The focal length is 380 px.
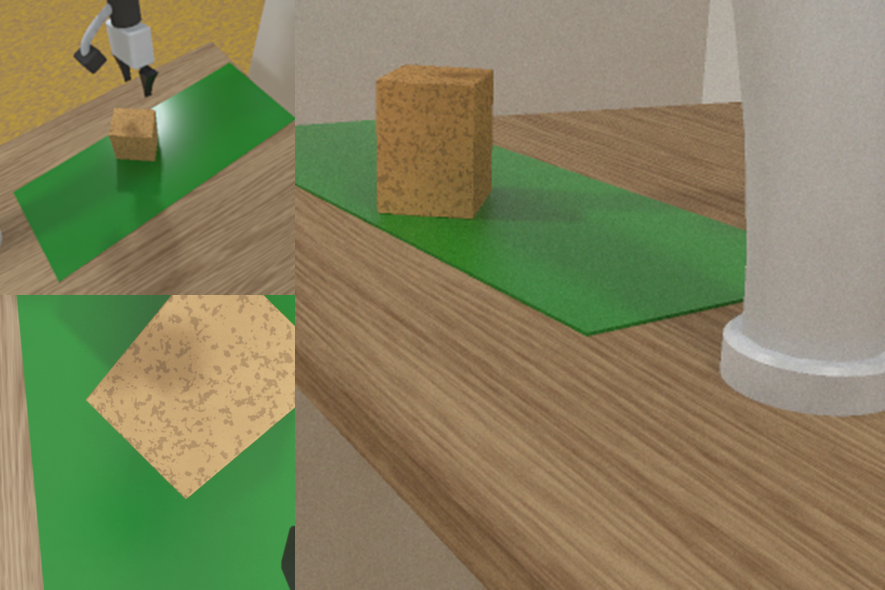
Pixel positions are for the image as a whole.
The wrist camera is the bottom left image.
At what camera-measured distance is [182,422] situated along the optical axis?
0.169 m

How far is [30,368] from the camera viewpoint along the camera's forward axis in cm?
29.3

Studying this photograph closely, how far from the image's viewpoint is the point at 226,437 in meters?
0.165

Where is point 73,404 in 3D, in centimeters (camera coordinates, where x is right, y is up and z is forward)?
(-5.7, 3.0, 29.1)

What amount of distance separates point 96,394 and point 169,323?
0.048 meters

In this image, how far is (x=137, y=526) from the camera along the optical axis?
0.308m

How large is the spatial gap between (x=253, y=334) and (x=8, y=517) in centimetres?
29.0

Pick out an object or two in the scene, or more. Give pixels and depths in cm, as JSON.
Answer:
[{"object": "box", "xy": [208, 383], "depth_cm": 16.0}]

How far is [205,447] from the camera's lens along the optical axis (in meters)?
0.169

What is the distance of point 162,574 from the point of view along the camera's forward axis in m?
0.316

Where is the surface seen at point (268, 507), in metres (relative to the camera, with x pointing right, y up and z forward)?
(0.086, -0.047, 0.268)

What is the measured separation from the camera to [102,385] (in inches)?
6.89

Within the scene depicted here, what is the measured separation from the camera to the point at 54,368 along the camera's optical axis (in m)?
0.286

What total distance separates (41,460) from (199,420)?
190 mm
